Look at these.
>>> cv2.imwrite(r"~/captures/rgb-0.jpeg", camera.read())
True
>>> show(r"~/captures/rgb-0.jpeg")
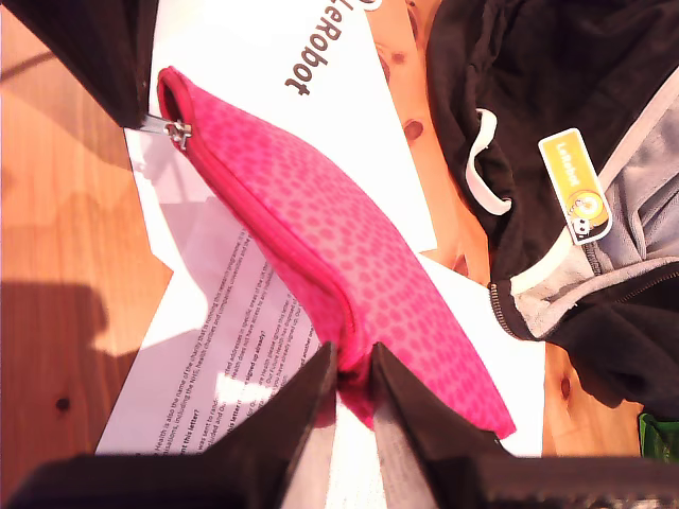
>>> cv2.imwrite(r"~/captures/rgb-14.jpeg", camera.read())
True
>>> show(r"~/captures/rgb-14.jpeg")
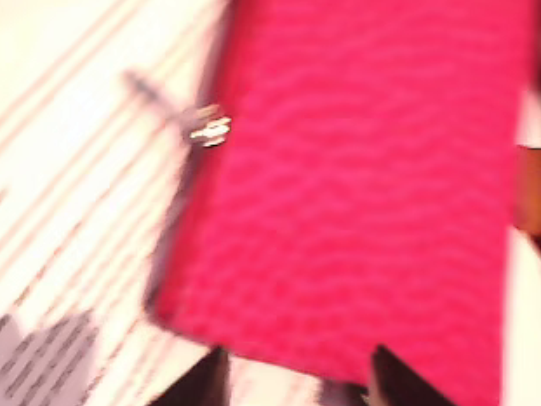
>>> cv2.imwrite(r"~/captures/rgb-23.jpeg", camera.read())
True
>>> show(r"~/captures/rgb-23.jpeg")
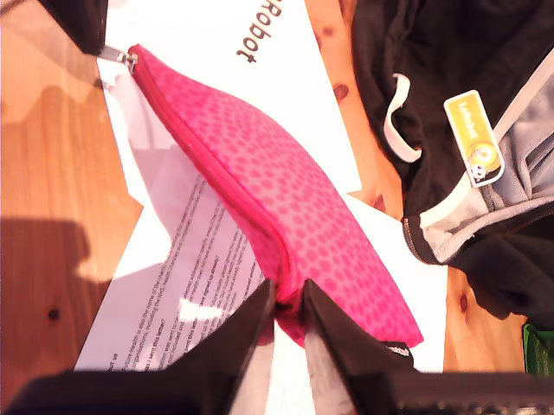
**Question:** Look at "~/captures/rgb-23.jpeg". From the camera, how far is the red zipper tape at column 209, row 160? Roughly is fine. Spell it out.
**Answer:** sixteen centimetres

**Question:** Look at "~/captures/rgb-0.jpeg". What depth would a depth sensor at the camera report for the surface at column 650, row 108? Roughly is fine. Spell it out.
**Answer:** forty-one centimetres

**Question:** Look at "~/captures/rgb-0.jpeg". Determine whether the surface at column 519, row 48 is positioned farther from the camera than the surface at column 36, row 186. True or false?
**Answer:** true

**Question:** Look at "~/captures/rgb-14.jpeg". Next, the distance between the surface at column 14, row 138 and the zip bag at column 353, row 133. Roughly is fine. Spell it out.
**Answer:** eleven centimetres

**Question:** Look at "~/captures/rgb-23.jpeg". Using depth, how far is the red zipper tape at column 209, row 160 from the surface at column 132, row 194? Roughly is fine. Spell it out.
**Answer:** fourteen centimetres

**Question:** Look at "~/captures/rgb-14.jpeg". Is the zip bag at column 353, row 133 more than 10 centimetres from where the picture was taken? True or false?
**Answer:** true

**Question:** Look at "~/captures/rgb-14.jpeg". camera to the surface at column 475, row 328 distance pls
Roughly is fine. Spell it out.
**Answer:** twenty-eight centimetres

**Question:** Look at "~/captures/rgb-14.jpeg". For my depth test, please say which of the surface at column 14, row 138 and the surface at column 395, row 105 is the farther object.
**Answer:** the surface at column 395, row 105

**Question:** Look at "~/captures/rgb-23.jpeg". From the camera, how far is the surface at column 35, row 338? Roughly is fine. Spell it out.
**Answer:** twenty-three centimetres

